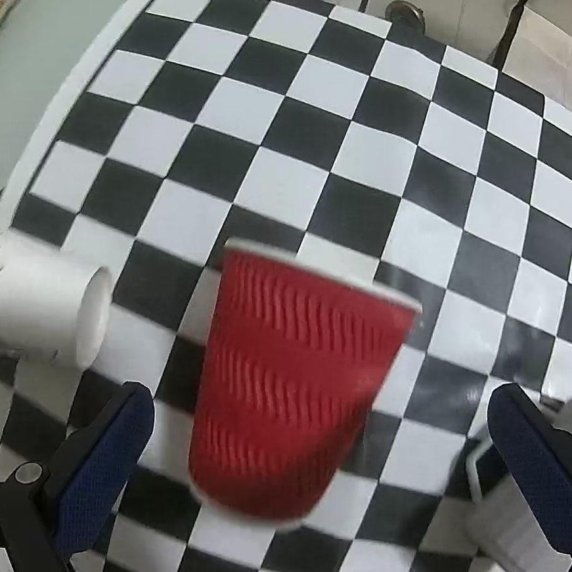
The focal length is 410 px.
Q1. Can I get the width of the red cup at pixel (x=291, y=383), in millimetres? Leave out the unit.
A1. 69

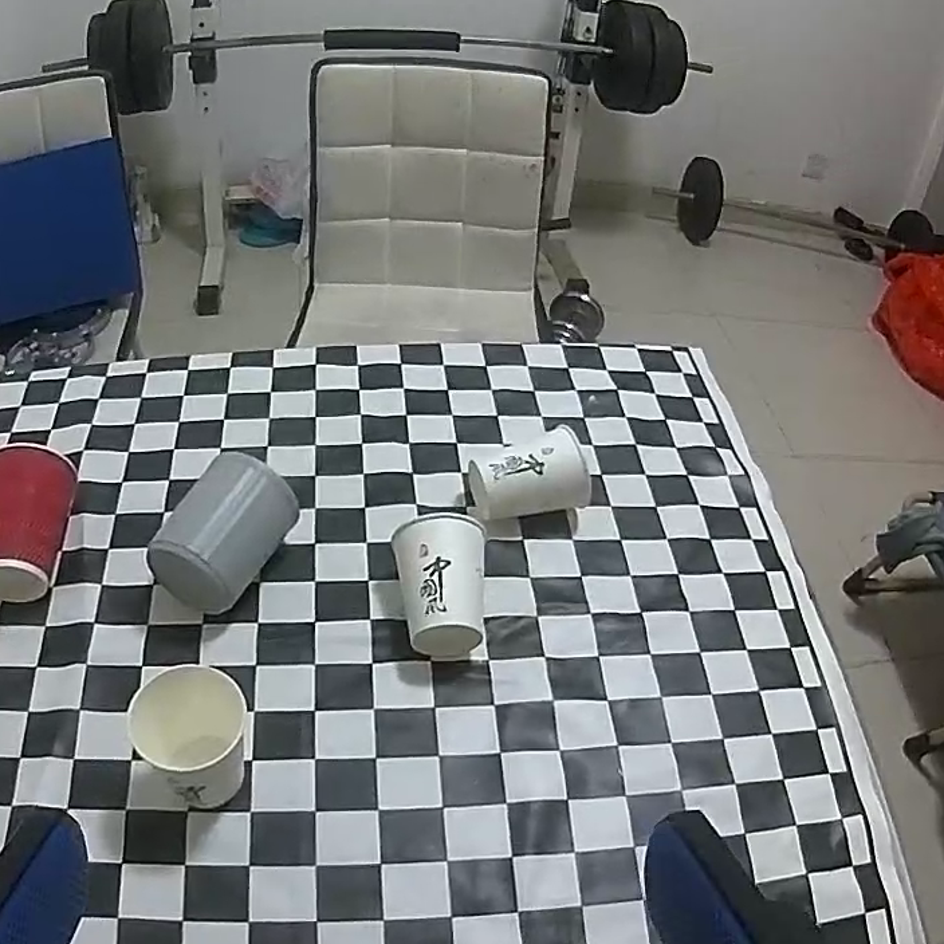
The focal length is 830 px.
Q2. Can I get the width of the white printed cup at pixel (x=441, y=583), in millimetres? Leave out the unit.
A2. 62

